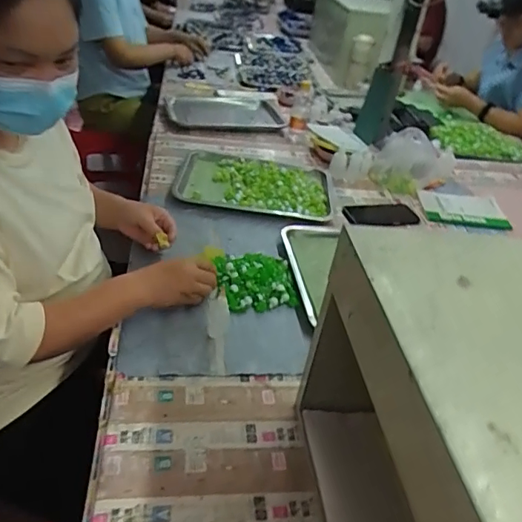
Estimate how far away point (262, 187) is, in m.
1.161
